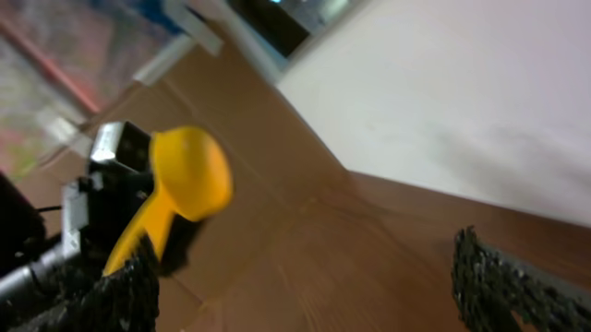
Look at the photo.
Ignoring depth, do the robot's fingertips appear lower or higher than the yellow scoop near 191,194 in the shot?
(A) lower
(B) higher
A
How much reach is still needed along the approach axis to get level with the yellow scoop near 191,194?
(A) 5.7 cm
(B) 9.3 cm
B
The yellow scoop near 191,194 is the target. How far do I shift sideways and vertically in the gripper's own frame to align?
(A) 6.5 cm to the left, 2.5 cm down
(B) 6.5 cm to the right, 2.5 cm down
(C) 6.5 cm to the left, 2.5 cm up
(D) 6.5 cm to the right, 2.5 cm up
A
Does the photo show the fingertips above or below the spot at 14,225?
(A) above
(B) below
B
